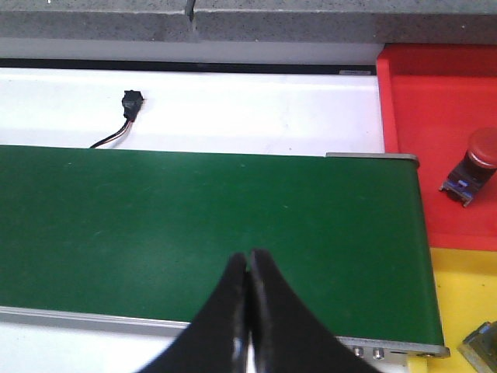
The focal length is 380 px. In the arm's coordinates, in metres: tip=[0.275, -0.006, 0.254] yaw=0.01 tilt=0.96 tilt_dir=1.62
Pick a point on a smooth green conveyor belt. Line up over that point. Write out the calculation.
Smooth green conveyor belt: at (111, 232)
Where the gripper would land: (272, 369)
Gap right in the picture: about -0.126 m
Gap up in the picture: about 0.103 m
Picture right, in the arm's axes = (cos(yaw), sin(yaw)) = (cos(0.01), sin(0.01)) = (1.000, 0.010)
Picture up, in the arm's axes = (-sin(yaw), cos(yaw)) = (-0.010, 1.000)
Move = gap right * picture right + gap up * picture up = -0.126 * (1.000, 0.010) + 0.103 * (-0.010, 1.000) = (-0.127, 0.102) m
Target = tip + move = (0.275, -0.006) + (-0.127, 0.102) = (0.148, 0.096) m
Length of the move = sqrt((-0.127)^2 + 0.102^2) = 0.163 m
Lined up to begin with (within 0.02 m)? 0.163 >= 0.02, so no
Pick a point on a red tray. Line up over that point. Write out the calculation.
Red tray: at (437, 88)
Where the gripper would land: (272, 369)
Gap right in the picture: about 0.206 m
Gap up in the picture: about 0.296 m
Picture right, in the arm's axes = (cos(yaw), sin(yaw)) = (cos(0.01), sin(0.01)) = (1.000, 0.010)
Picture up, in the arm's axes = (-sin(yaw), cos(yaw)) = (-0.010, 1.000)
Move = gap right * picture right + gap up * picture up = 0.206 * (1.000, 0.010) + 0.296 * (-0.010, 1.000) = (0.203, 0.298) m
Target = tip + move = (0.275, -0.006) + (0.203, 0.298) = (0.478, 0.292) m
Length of the move = sqrt(0.203^2 + 0.298^2) = 0.361 m
Lined up to begin with (within 0.02 m)? 0.361 >= 0.02, so no
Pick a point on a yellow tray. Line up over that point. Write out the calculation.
Yellow tray: at (464, 273)
Where the gripper would land: (272, 369)
Gap right in the picture: about 0.170 m
Gap up in the picture: about 0.079 m
Picture right, in the arm's axes = (cos(yaw), sin(yaw)) = (cos(0.01), sin(0.01)) = (1.000, 0.010)
Picture up, in the arm's axes = (-sin(yaw), cos(yaw)) = (-0.010, 1.000)
Move = gap right * picture right + gap up * picture up = 0.170 * (1.000, 0.010) + 0.079 * (-0.010, 1.000) = (0.169, 0.081) m
Target = tip + move = (0.275, -0.006) + (0.169, 0.081) = (0.444, 0.075) m
Length of the move = sqrt(0.169^2 + 0.081^2) = 0.187 m
Lined up to begin with (within 0.02 m)? 0.187 >= 0.02, so no
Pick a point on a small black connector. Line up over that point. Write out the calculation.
Small black connector: at (132, 101)
Where the gripper would land: (272, 369)
Gap right in the picture: about -0.155 m
Gap up in the picture: about 0.305 m
Picture right, in the arm's axes = (cos(yaw), sin(yaw)) = (cos(0.01), sin(0.01)) = (1.000, 0.010)
Picture up, in the arm's axes = (-sin(yaw), cos(yaw)) = (-0.010, 1.000)
Move = gap right * picture right + gap up * picture up = -0.155 * (1.000, 0.010) + 0.305 * (-0.010, 1.000) = (-0.158, 0.303) m
Target = tip + move = (0.275, -0.006) + (-0.158, 0.303) = (0.117, 0.297) m
Length of the move = sqrt((-0.158)^2 + 0.303^2) = 0.342 m
Lined up to begin with (within 0.02 m)? 0.342 >= 0.02, so no
